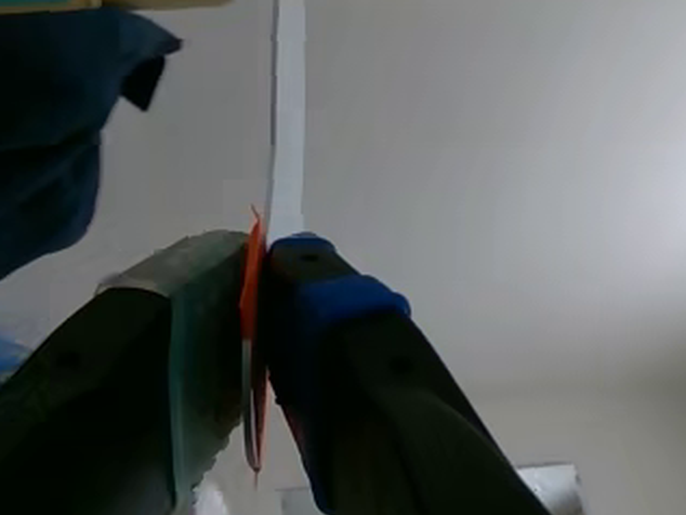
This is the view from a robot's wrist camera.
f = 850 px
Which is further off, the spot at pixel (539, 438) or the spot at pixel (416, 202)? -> spot at pixel (539, 438)
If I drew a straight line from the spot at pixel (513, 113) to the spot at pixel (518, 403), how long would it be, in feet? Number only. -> 4.3
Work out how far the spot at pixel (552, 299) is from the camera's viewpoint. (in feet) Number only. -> 6.3
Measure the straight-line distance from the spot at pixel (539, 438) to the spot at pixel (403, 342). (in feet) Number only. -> 8.1
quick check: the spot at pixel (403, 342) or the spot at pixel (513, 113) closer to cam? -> spot at pixel (403, 342)
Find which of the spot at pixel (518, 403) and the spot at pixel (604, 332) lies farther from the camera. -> spot at pixel (518, 403)
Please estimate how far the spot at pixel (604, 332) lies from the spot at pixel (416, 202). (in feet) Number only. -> 2.6
